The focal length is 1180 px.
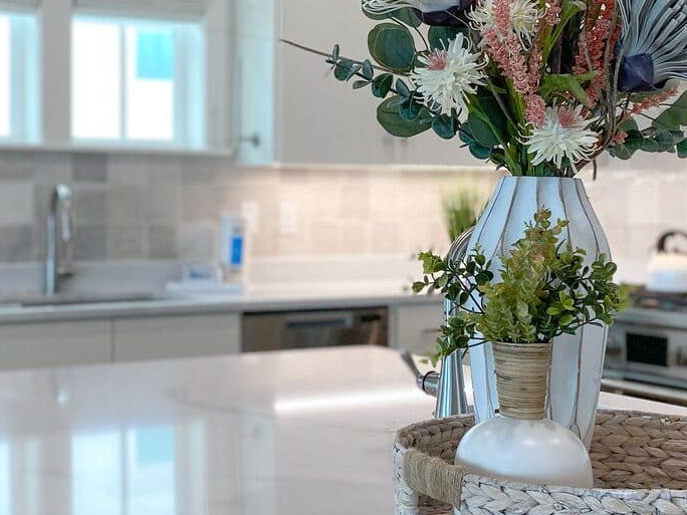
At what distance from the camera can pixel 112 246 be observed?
4180 mm

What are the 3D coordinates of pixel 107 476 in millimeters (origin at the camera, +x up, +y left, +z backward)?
(-267, 287, -1425)

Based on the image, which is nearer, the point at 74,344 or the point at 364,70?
the point at 364,70

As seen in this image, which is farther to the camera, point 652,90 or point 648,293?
point 648,293

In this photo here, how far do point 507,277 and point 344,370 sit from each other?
1.22 metres

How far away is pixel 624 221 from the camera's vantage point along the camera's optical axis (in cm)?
465

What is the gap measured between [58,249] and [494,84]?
3.03 metres

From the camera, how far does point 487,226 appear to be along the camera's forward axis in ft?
4.06

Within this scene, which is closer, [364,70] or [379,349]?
[364,70]

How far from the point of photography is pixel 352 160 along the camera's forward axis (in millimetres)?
4377

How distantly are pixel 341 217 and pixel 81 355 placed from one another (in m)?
1.49

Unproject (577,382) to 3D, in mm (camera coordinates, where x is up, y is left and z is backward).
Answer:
(-124, -229, -1199)

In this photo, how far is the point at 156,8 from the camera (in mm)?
4228

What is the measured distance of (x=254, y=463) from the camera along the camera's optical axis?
4.97ft

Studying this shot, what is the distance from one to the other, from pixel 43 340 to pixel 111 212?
0.84 m

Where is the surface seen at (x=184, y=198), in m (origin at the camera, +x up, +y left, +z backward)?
(0.22, 0.59, -4.35)

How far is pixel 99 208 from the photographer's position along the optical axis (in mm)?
4161

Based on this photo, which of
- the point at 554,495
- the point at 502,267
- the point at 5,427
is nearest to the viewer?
the point at 554,495

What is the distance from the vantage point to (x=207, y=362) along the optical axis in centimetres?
238

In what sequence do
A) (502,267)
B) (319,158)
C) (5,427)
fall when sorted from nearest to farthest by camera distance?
(502,267)
(5,427)
(319,158)

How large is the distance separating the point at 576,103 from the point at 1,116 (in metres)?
3.23

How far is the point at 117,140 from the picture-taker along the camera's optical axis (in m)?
4.26

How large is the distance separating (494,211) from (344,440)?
1.82 ft
